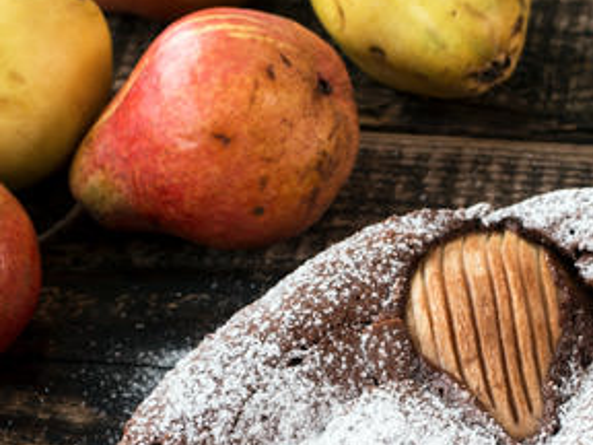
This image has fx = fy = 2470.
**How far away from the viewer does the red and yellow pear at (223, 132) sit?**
76.3 centimeters

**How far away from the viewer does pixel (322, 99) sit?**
77.9 centimeters

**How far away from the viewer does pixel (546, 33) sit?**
87.9 centimeters

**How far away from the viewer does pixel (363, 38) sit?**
82.4 centimeters

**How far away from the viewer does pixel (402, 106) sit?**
85.5 centimeters

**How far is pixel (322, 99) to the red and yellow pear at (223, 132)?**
3.6 centimeters

